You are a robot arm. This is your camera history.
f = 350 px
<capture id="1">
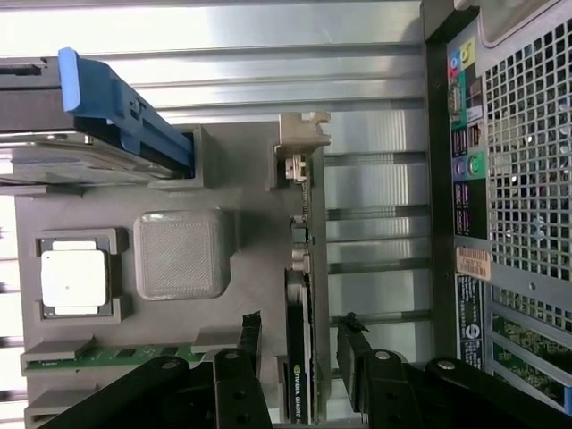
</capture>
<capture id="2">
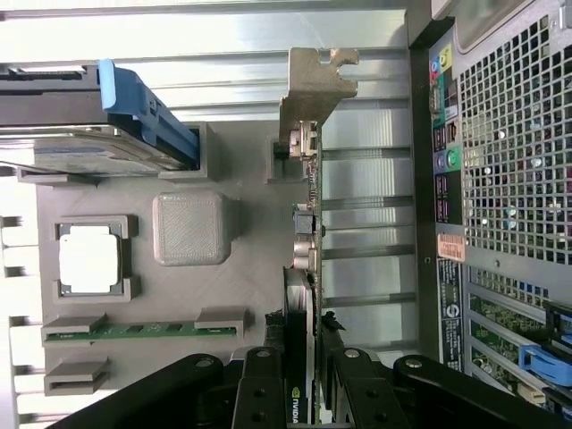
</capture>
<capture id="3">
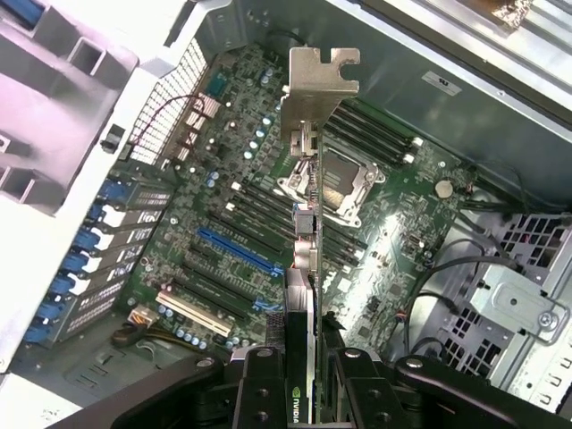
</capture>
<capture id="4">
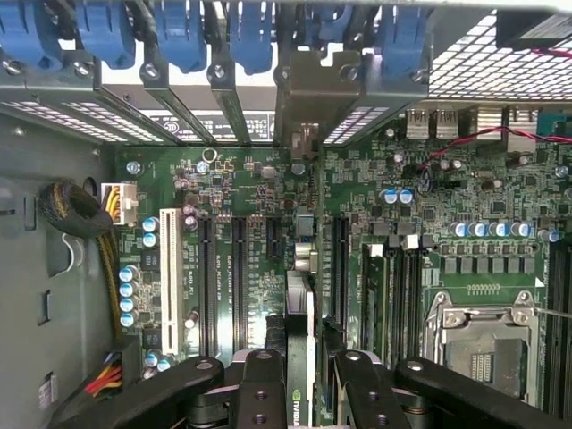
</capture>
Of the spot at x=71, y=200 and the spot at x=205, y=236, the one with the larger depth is the spot at x=205, y=236.
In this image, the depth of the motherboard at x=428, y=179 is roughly 0.218 m.
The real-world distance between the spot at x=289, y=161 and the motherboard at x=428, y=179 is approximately 0.087 m.
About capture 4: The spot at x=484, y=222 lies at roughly 0.223 m from the camera.
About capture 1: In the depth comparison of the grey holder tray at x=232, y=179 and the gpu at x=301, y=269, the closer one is the gpu.
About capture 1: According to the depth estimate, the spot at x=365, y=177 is 0.260 m from the camera.
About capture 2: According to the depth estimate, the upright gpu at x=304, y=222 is 0.148 m from the camera.
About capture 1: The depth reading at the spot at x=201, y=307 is 0.253 m.
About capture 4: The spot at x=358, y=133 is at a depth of 0.173 m.
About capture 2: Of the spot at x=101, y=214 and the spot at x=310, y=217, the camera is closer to the spot at x=310, y=217.
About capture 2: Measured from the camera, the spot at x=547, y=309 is 0.161 m away.
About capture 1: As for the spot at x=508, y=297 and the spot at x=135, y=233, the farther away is the spot at x=508, y=297.
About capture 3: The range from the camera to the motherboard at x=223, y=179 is 0.379 m.
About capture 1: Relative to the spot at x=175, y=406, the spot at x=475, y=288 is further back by 0.157 m.
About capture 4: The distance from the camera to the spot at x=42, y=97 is 0.112 m.
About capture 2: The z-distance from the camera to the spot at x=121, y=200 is 0.271 m.
